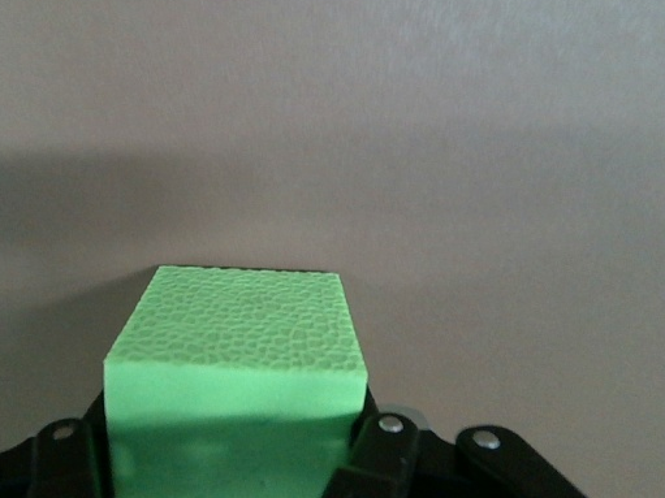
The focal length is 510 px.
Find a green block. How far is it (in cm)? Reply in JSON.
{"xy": [234, 371], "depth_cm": 10.7}
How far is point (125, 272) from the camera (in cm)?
17.2
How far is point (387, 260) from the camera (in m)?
0.176
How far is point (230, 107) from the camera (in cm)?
16.3
